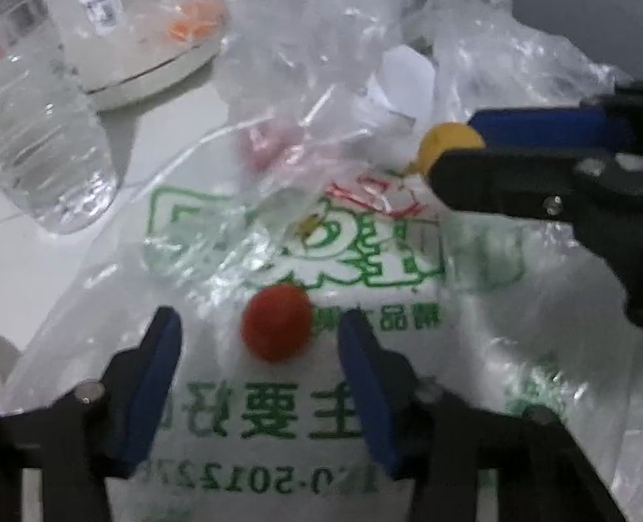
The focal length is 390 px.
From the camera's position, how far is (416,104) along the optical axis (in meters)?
0.151

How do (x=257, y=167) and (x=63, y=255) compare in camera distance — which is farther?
(x=63, y=255)

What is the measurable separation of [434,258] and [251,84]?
110mm

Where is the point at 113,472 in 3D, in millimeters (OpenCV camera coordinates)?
(-39, 44, 61)

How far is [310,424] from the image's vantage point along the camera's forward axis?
13.1 cm

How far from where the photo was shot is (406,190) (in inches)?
6.48

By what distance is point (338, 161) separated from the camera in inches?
5.72

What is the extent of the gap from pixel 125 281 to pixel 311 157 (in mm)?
84

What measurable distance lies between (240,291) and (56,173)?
11.4 cm

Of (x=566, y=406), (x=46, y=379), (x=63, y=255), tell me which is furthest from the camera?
(x=63, y=255)

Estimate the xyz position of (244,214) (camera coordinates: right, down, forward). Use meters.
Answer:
(-0.031, -0.019, 0.155)

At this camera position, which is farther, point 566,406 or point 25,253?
point 25,253

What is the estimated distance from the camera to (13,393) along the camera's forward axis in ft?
0.282

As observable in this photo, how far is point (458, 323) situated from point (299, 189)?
0.271 feet

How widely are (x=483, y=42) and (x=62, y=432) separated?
0.673ft

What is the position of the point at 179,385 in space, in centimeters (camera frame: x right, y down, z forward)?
(-5.4, 5.0, 14.0)

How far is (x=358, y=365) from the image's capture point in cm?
10.1

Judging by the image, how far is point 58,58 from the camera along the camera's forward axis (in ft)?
0.436

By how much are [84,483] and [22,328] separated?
152mm

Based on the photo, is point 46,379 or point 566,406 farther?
point 566,406

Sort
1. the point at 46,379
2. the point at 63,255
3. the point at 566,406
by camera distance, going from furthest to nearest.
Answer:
the point at 63,255 → the point at 566,406 → the point at 46,379

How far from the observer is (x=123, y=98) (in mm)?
225

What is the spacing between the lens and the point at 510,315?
147 millimetres
